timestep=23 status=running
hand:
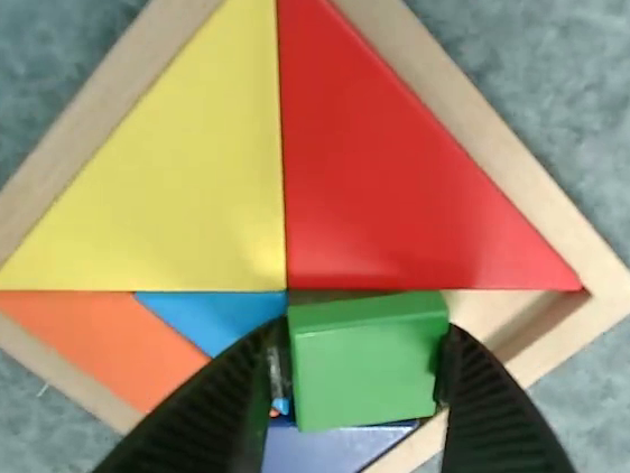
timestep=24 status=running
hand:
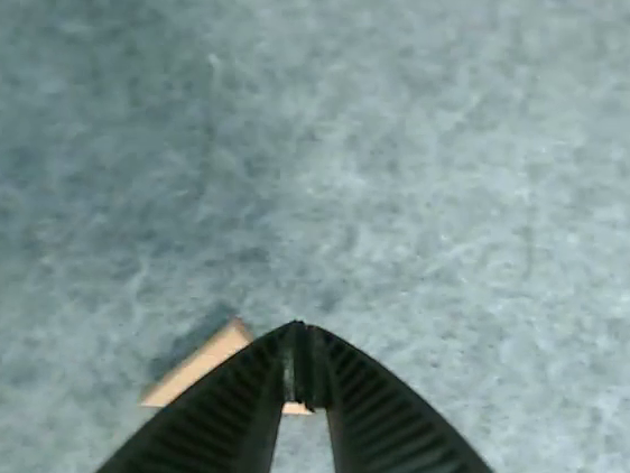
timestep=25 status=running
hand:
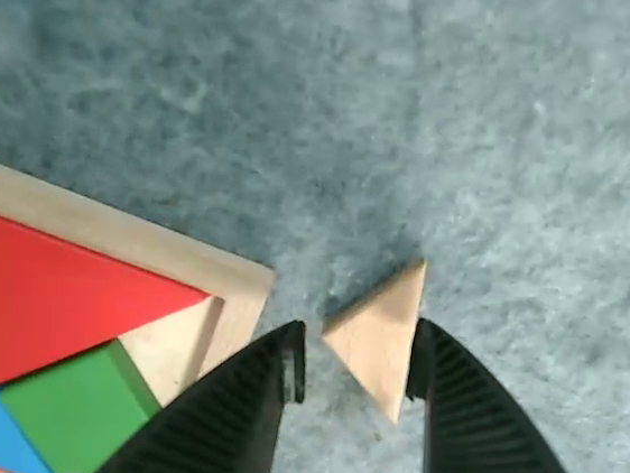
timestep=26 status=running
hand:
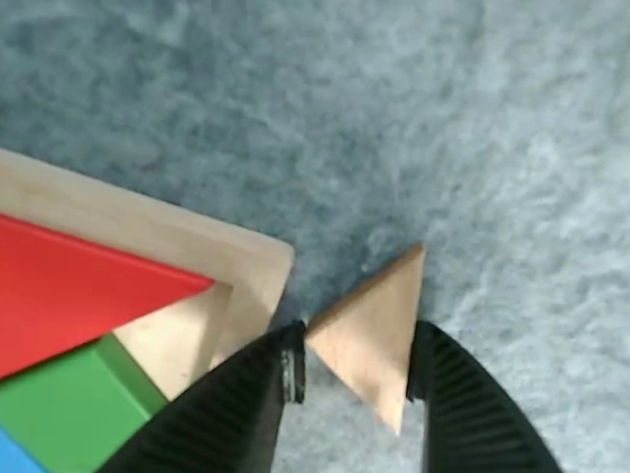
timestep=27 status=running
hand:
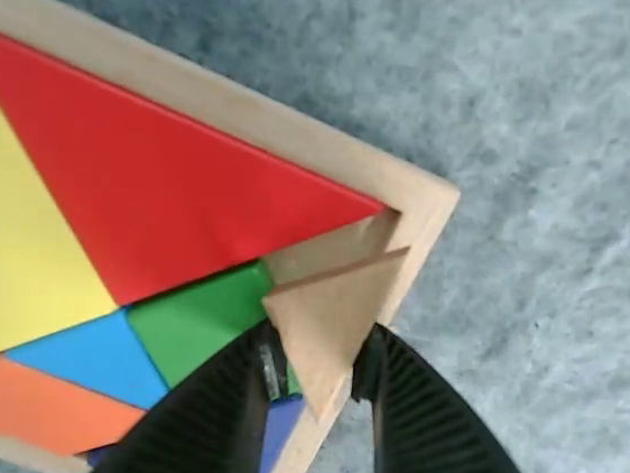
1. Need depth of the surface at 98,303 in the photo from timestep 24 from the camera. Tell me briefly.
It's roughly 0.142 metres from the lens.
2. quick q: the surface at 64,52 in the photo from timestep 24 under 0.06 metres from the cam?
No.
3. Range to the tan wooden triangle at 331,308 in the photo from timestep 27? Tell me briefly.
I'd say 0.111 metres.
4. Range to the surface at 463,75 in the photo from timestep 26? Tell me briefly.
About 0.093 metres.
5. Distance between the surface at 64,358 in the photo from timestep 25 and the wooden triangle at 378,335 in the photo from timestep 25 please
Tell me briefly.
0.085 metres or so.
